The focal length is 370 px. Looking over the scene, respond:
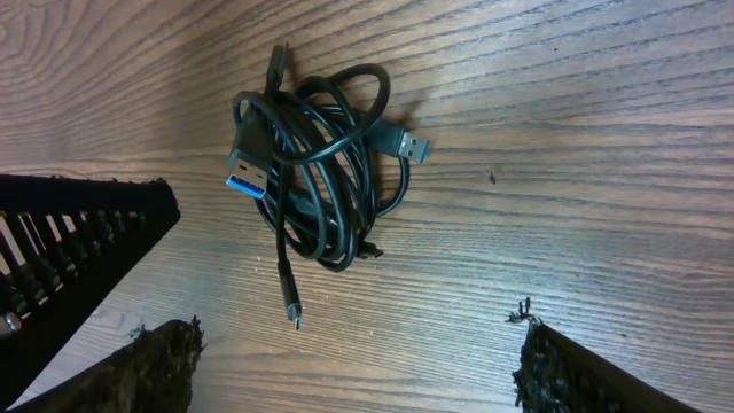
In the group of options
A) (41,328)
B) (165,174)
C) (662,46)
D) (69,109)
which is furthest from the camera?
(69,109)

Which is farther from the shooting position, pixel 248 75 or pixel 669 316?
pixel 248 75

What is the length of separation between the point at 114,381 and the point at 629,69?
198 millimetres

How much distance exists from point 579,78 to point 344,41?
0.12 meters

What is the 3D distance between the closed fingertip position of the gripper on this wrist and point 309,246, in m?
0.12

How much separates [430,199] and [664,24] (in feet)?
0.40

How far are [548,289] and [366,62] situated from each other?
0.15 metres

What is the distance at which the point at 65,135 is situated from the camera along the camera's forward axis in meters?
0.33

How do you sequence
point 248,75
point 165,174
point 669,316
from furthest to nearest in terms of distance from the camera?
point 165,174 → point 248,75 → point 669,316

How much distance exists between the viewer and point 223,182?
0.27m

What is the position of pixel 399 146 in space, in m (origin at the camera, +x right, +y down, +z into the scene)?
(0.018, -0.028, 0.181)

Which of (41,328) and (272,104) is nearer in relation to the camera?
(41,328)

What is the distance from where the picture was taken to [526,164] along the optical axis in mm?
181

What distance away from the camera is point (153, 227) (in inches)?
5.38

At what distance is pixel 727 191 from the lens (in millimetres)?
152

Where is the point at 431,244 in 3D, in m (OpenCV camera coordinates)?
(0.039, 0.023, 0.215)

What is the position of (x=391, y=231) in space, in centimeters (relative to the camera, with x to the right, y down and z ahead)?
(1.7, 1.6, 22.3)

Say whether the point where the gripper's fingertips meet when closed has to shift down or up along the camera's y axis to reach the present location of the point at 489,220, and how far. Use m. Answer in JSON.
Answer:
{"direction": "up", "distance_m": 0.026}

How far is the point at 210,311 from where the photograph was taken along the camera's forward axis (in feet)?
1.05

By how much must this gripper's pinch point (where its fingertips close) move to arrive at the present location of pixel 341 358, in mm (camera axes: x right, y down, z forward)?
(-16, 78, 178)

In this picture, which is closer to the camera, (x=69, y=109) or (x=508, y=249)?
(x=508, y=249)

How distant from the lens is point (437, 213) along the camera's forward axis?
208 millimetres

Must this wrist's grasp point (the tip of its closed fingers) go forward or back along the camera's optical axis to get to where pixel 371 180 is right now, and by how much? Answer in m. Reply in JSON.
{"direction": "forward", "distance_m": 0.101}

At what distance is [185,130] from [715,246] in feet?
1.02

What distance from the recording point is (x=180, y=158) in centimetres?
28.0

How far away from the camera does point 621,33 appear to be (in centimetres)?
15.1

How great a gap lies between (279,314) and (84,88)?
9.63 inches
